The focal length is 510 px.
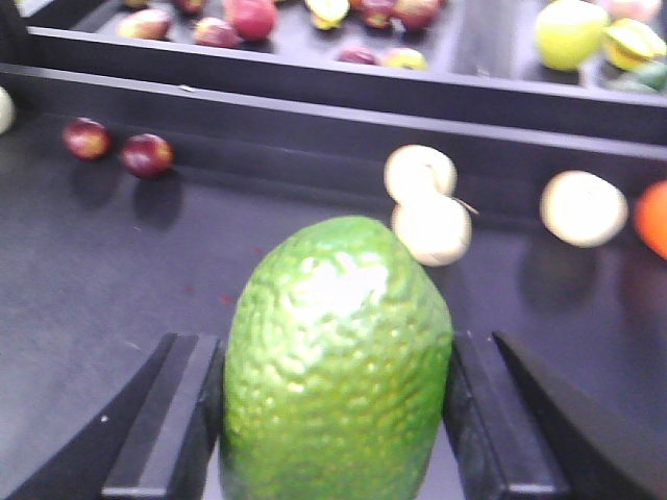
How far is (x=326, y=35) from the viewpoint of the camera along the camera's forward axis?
1.01m

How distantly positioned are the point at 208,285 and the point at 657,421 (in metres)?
0.47

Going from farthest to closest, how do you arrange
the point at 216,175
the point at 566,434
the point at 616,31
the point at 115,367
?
the point at 616,31, the point at 216,175, the point at 115,367, the point at 566,434

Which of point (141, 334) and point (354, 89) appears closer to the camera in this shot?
point (141, 334)

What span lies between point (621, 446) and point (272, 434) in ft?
0.20

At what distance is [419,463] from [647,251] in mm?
609

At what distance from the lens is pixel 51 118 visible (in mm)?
845

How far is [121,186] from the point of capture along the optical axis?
28.58 inches

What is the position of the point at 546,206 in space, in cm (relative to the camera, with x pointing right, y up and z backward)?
(25.7, 3.0, -62.5)

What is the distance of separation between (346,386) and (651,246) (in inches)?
24.51

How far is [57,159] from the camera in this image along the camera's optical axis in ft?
2.53

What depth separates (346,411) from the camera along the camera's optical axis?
0.330ft

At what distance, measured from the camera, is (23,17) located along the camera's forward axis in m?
0.86

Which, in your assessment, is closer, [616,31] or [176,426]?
[176,426]

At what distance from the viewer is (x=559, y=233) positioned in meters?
0.61

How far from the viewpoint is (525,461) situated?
3.43 inches

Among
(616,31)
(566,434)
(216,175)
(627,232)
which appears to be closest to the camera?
(566,434)

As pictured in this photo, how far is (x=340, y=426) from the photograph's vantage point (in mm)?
101

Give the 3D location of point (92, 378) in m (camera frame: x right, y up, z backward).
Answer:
(-0.242, -0.147, -0.520)

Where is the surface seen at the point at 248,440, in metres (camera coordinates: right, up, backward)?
(-0.018, -0.044, -0.108)

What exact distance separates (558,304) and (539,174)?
0.20 metres

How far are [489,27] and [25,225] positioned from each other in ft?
2.68

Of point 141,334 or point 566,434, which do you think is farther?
point 141,334
